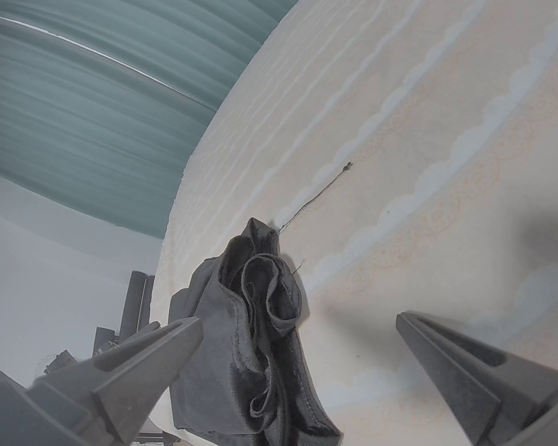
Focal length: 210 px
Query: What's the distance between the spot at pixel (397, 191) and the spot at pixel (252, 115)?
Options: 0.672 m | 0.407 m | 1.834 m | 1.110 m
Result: 0.407 m
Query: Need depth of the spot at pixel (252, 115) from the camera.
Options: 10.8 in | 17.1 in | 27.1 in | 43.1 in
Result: 17.1 in
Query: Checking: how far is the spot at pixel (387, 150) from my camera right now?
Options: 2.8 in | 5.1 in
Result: 5.1 in
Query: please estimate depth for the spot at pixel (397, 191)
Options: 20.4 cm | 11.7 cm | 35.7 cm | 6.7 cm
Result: 11.7 cm
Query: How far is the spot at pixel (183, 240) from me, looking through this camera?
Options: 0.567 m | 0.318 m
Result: 0.567 m
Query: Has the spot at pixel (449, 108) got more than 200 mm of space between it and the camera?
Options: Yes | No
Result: No
